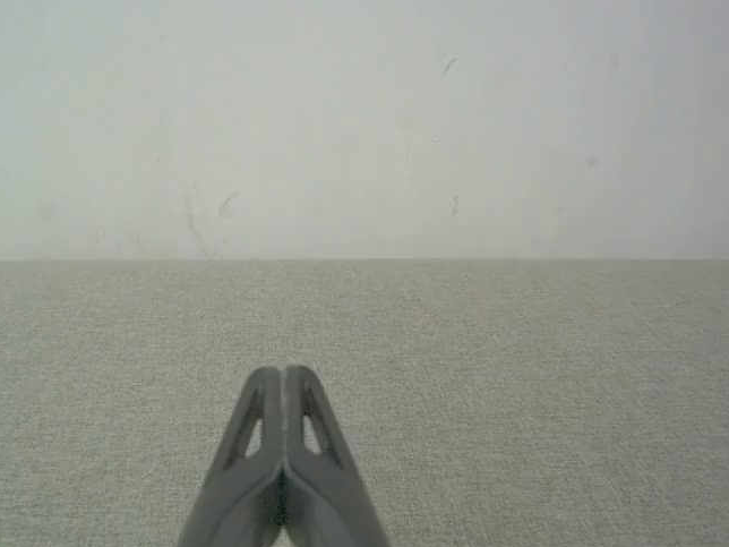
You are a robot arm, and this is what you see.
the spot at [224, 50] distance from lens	479 mm
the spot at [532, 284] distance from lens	408 mm
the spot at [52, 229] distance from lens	544 mm
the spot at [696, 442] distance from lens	267 mm
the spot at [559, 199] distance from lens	589 mm
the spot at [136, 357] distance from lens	297 mm
